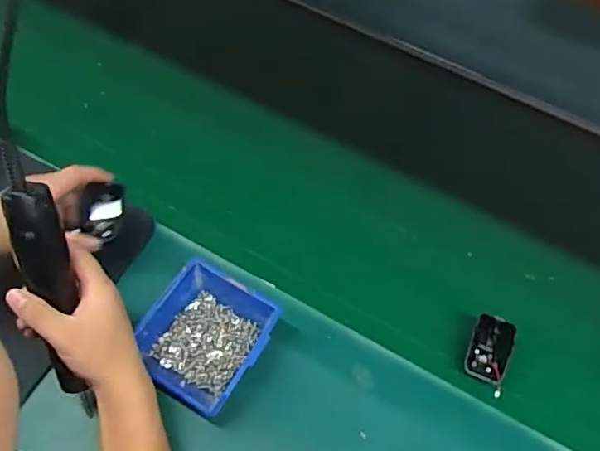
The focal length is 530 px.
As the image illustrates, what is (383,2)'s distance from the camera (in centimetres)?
96.8

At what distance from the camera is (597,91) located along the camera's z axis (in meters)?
0.874

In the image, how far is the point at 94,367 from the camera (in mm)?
441

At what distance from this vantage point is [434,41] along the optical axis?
3.055ft

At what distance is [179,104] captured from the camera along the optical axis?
0.782 metres

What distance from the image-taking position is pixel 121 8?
3.238ft

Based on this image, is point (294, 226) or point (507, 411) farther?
point (294, 226)

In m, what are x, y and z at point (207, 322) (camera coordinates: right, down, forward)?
(-0.100, 0.106, 0.579)

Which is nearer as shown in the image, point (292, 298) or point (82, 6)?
point (292, 298)

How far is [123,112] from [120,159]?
0.280 ft

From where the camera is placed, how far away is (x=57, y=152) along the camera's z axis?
0.702 metres

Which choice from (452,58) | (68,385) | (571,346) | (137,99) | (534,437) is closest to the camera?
(68,385)

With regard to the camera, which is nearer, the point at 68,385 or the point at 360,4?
the point at 68,385

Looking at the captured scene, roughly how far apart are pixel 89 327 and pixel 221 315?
0.166 m

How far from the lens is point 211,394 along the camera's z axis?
0.536 m

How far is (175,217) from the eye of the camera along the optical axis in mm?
669

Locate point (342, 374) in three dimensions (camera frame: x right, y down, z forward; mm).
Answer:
(46, 161, 576)

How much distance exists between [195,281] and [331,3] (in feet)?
2.073

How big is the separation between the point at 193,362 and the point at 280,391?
96 millimetres

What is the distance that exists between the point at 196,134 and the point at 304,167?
0.531 feet

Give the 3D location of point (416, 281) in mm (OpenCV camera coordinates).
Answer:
(144, 69, 659)

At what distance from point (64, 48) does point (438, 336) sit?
66.2 cm

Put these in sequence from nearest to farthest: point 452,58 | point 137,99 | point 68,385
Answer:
point 68,385
point 137,99
point 452,58
